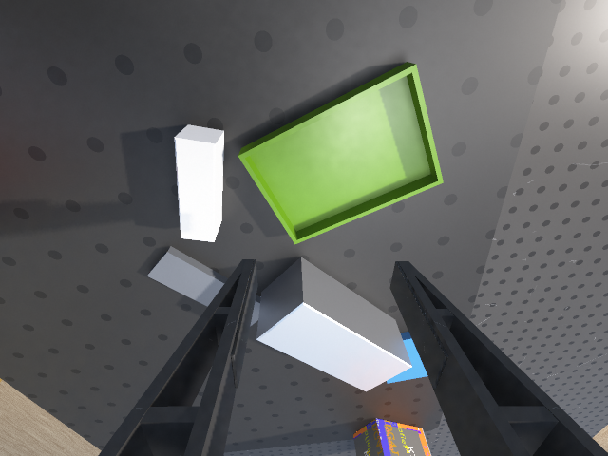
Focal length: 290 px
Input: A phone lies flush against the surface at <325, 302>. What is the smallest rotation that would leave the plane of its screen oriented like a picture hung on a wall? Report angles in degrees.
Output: 0
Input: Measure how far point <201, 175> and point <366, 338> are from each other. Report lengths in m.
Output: 0.13
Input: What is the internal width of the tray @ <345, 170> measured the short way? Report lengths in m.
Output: 0.06
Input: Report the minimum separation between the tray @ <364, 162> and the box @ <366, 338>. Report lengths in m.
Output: 0.02
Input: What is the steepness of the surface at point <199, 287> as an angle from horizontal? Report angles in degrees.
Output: 0
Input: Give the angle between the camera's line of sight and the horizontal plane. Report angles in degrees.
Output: 56
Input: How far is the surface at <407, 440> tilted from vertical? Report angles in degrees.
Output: 0
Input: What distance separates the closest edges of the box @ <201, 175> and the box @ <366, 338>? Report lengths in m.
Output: 0.05
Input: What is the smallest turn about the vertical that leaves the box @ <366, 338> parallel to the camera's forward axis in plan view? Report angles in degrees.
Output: 45
